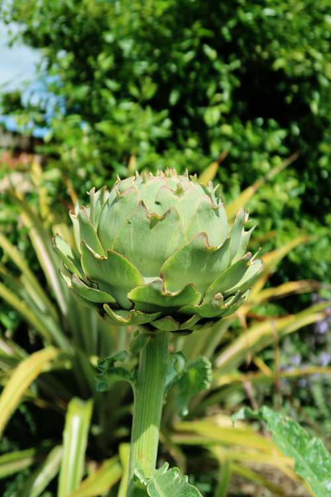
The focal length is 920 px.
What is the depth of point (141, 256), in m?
0.492
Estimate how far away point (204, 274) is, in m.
0.494
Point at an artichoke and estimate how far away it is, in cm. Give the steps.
Location: (159, 253)
Endpoints: (54, 239), (261, 269)
Size in the image = √((261 − 54)² + (269 − 239)²) = 209 px
Actual size ≈ 11.3 cm
Depth = focal length × actual size / size in the image = 920 × 11.3 / 209 = 49.7 cm
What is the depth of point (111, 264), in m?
0.488
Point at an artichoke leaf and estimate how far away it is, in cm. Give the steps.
Location: (149, 239)
Endpoints: (126, 258), (178, 215)
Size in the image = √((178 − 126)² + (258 − 215)²) = 67 px
Actual size ≈ 3.6 cm
Depth = focal length × actual size / size in the image = 920 × 3.6 / 67 = 49.4 cm
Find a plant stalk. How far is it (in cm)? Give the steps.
Location: (148, 405)
Endpoints: (130, 480), (157, 334)
Size in the image = √((157 − 130)² + (480 − 334)²) = 148 px
Actual size ≈ 8.5 cm
Depth = focal length × actual size / size in the image = 920 × 8.5 / 148 = 52.8 cm
